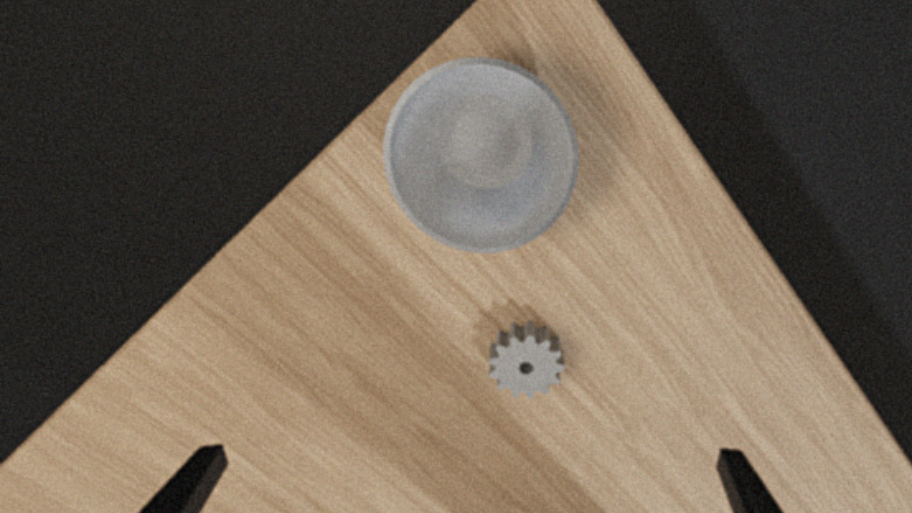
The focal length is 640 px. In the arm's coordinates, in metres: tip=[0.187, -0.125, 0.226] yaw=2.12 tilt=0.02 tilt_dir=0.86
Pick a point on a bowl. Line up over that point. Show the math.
Bowl: pixel (480, 155)
Where the gripper would land: (505, 130)
Offset right in the picture ≈ -0.013 m
Offset up in the picture ≈ -0.013 m
Picture right, in the arm's axes = (cos(yaw), sin(yaw)) = (cos(2.12), sin(2.12)) = (-0.522, 0.853)
Picture up, in the arm's axes = (-sin(yaw), cos(yaw)) = (-0.853, -0.522)
Move = offset right × picture right + offset up × picture up = -0.013 × (-0.522, 0.853) + (-0.013) × (-0.853, -0.522) = (0.018, -0.004) m
Target = tip + move = (0.187, -0.125) + (0.018, -0.004) = (0.205, -0.129) m
Distance to move = √(0.018² + (-0.004)²) = 0.018 m
Lined up before moving (within 0.02 m)? 0.018 < 0.02, so yes
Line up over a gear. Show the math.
Gear: pixel (526, 360)
Where the gripper would land: (505, 130)
Offset right in the picture ≈ 0.014 m
Offset up in the picture ≈ -0.135 m
Picture right, in the arm's axes = (cos(yaw), sin(yaw)) = (cos(2.12), sin(2.12)) = (-0.522, 0.853)
Picture up, in the arm's axes = (-sin(yaw), cos(yaw)) = (-0.853, -0.522)
Move = offset right × picture right + offset up × picture up = 0.014 × (-0.522, 0.853) + (-0.135) × (-0.853, -0.522) = (0.108, 0.082) m
Target = tip + move = (0.187, -0.125) + (0.108, 0.082) = (0.295, -0.043) m
Distance to move = √(0.108² + 0.082²) = 0.136 m
Lined up before moving (within 0.02 m)? 0.136 ≥ 0.02, so no
